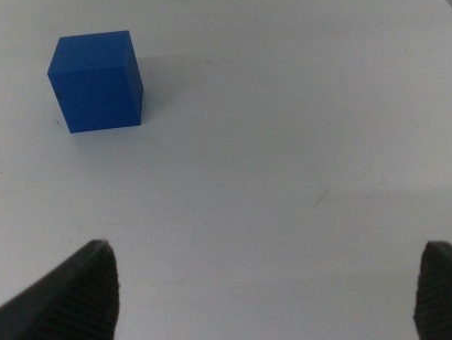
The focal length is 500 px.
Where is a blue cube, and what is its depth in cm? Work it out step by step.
Pixel: (96, 80)
Edges: (89, 35), (100, 129)
Span in pixels = sqrt((100 - 89)^2 + (129 - 35)^2) = 95 px
Real span ≈ 7.0 cm
Distance from the camera = focal length * real span / span in pixels = 500 * 7.0 / 95 = 36.8 cm
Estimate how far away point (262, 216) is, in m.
0.297
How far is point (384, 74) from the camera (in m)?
0.403
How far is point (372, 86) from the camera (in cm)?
39.1
